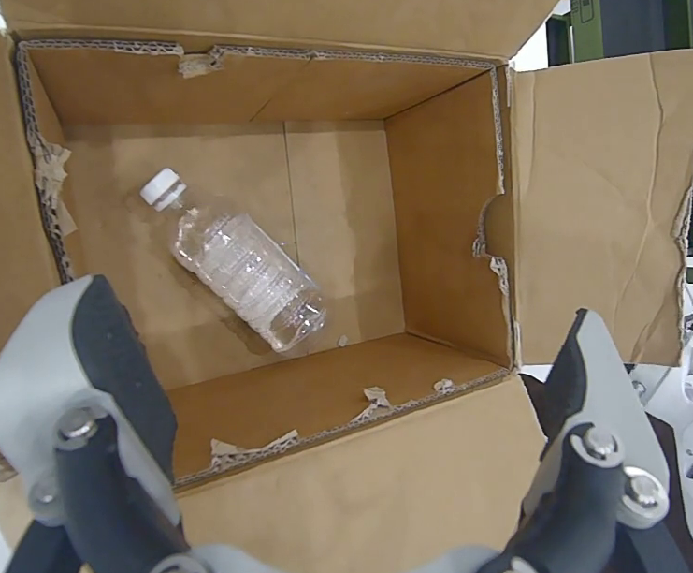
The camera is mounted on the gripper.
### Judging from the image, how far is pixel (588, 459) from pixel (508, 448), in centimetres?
26.8

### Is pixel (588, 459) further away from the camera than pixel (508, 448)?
No.

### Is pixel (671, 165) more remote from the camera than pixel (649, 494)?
Yes.

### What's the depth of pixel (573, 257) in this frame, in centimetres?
33.8

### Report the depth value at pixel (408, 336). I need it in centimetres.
46.6

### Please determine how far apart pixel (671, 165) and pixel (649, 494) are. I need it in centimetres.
31.4

